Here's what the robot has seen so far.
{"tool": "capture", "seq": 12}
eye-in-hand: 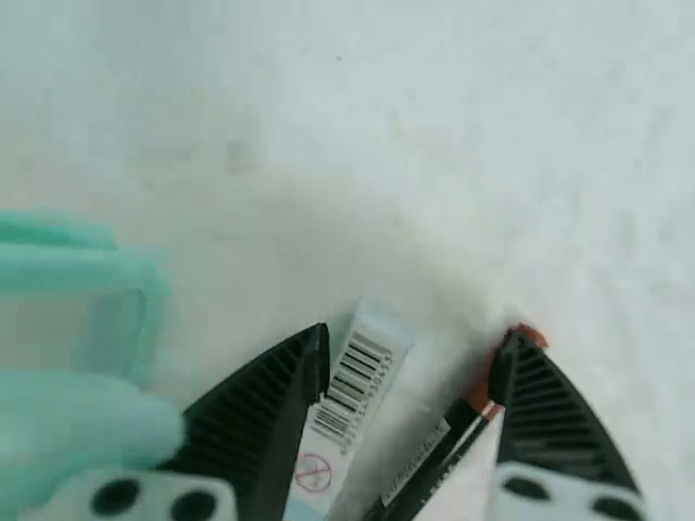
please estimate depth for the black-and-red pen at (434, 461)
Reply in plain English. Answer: The image puts the black-and-red pen at (434, 461) at a depth of 13.1 cm.
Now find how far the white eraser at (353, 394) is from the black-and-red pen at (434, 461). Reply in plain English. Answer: The white eraser at (353, 394) lies at a distance from the black-and-red pen at (434, 461) of about 2.8 cm.
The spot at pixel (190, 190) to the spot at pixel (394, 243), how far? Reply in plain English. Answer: The Euclidean distance from the spot at pixel (190, 190) to the spot at pixel (394, 243) measures 6.2 cm.
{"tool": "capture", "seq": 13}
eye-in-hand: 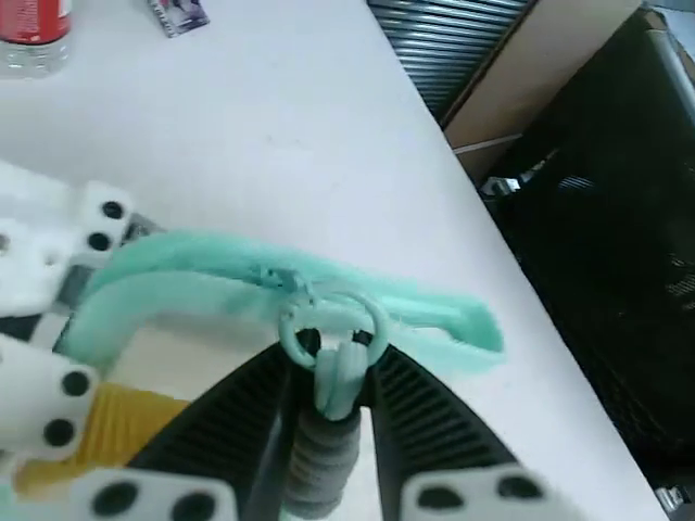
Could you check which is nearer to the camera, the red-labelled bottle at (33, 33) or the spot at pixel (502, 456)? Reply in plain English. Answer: From the camera's viewpoint, the closer of the red-labelled bottle at (33, 33) and the spot at pixel (502, 456) is the spot at pixel (502, 456).
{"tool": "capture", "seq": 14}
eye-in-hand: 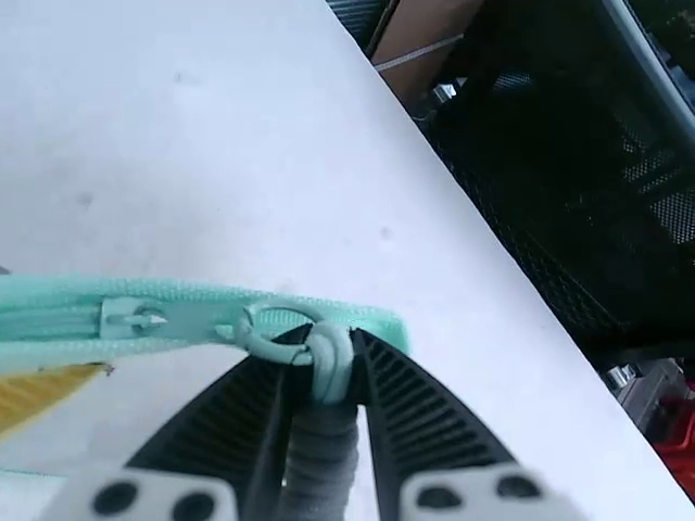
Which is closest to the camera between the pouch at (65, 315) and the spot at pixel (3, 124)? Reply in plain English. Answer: Between the pouch at (65, 315) and the spot at pixel (3, 124), the one that comes first in depth is the pouch at (65, 315).
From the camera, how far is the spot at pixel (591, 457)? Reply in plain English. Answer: The spot at pixel (591, 457) appears at a camera distance of 43.8 cm.
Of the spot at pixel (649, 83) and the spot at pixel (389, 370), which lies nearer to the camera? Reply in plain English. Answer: Between the spot at pixel (649, 83) and the spot at pixel (389, 370), the lens is nearest to the spot at pixel (389, 370).
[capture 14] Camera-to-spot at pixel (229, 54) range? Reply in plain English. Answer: Relative to the camera, the spot at pixel (229, 54) sits at a depth of 43.9 cm.
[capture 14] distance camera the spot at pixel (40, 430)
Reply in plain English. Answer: The camera sees the spot at pixel (40, 430) at a depth of 26.6 cm.
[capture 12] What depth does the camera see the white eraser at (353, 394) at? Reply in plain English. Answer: Measured from the camera, the white eraser at (353, 394) is 13.7 cm away.
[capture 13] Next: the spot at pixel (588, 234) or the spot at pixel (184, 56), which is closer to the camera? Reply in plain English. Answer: Comparing the spot at pixel (588, 234) with the spot at pixel (184, 56), the nearer to the camera is the spot at pixel (184, 56).
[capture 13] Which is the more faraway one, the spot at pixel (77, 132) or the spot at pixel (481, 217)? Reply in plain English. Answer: Measured from the camera, the farther of the spot at pixel (77, 132) and the spot at pixel (481, 217) is the spot at pixel (481, 217).
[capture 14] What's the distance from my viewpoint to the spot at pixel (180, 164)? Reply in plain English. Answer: The distance from the camera to the spot at pixel (180, 164) comes out to 37.3 cm.
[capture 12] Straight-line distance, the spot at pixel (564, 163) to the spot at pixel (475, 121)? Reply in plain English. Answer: The spot at pixel (475, 121) lies at a distance from the spot at pixel (564, 163) of about 2.6 cm.
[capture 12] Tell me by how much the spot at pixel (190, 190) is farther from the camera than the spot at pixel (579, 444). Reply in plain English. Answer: The depth of the spot at pixel (190, 190) exceeds that of the spot at pixel (579, 444) by 5.8 cm.
